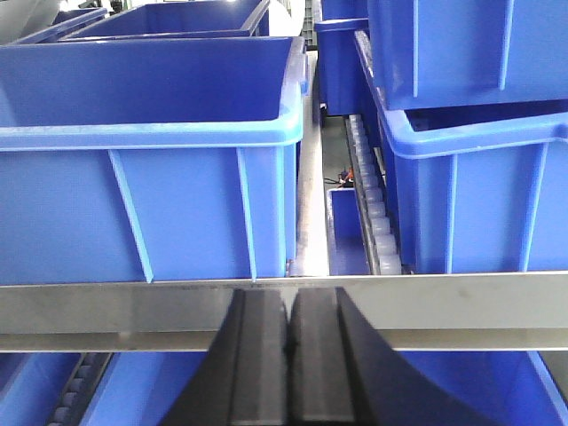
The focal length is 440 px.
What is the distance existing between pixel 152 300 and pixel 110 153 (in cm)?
16.2

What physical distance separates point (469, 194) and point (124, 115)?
513 millimetres

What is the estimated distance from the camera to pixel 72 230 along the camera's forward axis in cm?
39.7

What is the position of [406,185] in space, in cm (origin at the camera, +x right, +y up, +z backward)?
(11.0, 1.2, -39.4)

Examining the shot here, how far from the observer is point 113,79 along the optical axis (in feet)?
2.13

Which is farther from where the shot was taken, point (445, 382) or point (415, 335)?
point (445, 382)

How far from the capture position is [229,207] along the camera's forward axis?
380 mm

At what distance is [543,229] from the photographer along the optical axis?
15.35 inches

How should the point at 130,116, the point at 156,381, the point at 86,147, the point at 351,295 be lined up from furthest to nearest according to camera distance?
the point at 156,381, the point at 130,116, the point at 351,295, the point at 86,147

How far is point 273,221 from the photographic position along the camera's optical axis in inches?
15.32

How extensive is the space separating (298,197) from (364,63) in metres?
0.20

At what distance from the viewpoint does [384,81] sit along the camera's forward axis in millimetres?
398

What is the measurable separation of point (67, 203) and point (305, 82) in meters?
0.25

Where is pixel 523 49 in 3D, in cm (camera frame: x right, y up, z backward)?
(19.0, 11.8, -35.1)

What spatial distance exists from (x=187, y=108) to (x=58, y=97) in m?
0.20

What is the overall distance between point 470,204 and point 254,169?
7.48 inches

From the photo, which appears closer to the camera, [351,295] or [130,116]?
[351,295]

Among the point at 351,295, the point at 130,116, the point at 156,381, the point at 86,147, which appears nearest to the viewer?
the point at 86,147

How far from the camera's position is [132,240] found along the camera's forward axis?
400 millimetres

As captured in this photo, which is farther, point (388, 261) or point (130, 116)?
point (130, 116)

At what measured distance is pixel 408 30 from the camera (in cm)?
35.9

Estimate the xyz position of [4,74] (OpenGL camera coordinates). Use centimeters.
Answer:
(-41.2, 18.1, -64.8)

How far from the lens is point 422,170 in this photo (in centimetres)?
36.7
